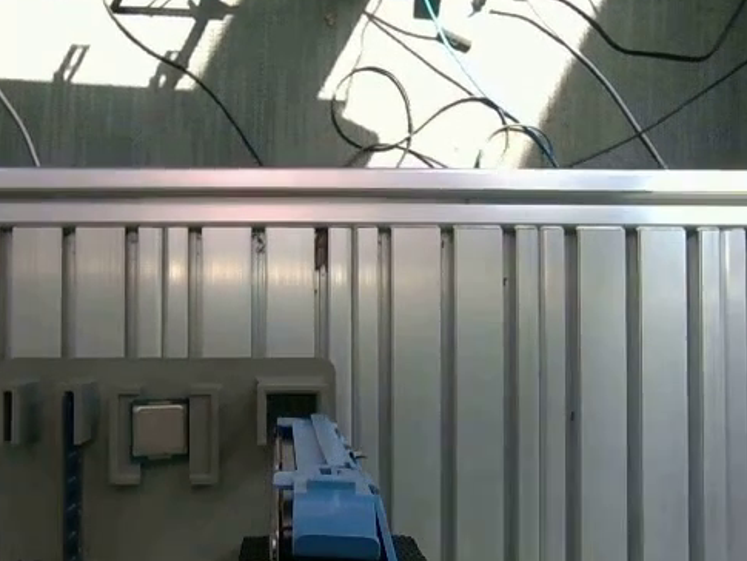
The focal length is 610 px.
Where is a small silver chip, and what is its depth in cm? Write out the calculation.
Pixel: (159, 421)
Edge pixels: (160, 403), (160, 458)
Apparent span = 458 - 403 = 55 px
True span ~ 3.3 cm
Depth = focal length * true span / apparent span = 610 * 3.3 / 55 = 36.6 cm
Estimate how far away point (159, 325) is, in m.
0.386
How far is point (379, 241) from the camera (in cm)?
39.4
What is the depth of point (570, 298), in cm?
39.2
